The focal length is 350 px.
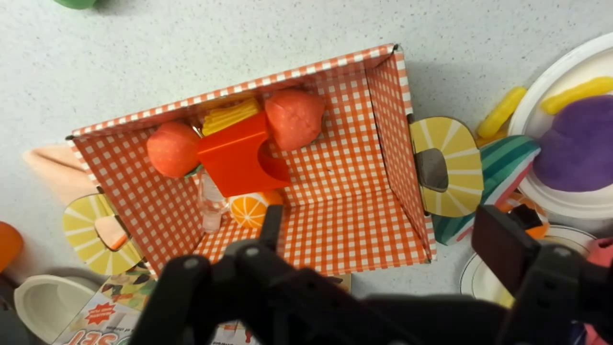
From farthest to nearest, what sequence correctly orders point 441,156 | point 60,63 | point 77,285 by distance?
point 77,285
point 60,63
point 441,156

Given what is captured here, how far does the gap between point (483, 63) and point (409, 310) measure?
286 millimetres

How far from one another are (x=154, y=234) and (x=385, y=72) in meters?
0.261

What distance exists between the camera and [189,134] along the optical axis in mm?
330

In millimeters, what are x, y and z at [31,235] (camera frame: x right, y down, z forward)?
(-376, 83, 479)

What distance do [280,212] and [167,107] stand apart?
159 millimetres

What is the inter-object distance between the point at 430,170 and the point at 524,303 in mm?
177

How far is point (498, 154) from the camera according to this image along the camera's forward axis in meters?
0.296

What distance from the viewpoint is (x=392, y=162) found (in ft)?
1.059

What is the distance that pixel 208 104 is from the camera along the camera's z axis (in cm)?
27.5

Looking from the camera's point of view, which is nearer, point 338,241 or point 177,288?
point 177,288

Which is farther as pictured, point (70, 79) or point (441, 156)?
point (70, 79)

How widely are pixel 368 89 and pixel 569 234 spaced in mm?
253

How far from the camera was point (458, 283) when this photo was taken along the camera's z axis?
0.427 m

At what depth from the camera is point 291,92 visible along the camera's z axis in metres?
0.302

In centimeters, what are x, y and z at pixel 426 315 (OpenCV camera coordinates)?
(3.0, 3.6, 9.0)

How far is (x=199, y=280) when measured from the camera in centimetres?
10.1

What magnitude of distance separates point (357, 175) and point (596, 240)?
245mm

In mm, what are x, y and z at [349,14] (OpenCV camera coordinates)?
(36, -139, 305)

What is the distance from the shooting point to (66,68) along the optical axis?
36.1 cm

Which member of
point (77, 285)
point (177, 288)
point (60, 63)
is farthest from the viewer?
point (77, 285)

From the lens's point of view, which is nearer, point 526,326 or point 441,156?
point 526,326

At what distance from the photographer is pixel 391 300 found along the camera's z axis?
9.7 centimetres
